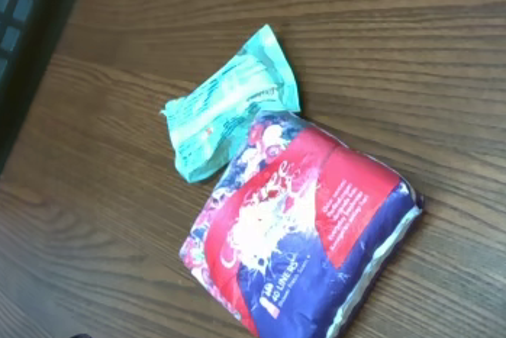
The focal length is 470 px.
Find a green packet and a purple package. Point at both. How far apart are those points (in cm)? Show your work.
Green packet: at (253, 84), depth ≈ 35.8 cm
Purple package: at (310, 212), depth ≈ 28.4 cm
Difference in the image plane ≈ 10.4 cm
Depth difference = 35.8 - 28.4 = 7.4 cm
Distance = sqrt(difference in the image plane^2 + depth difference^2) = sqrt(10.4^2 + 7.4^2) = 12.8 cm
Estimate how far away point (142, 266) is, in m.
0.432
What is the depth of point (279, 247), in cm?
29.0
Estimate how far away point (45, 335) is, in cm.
48.8
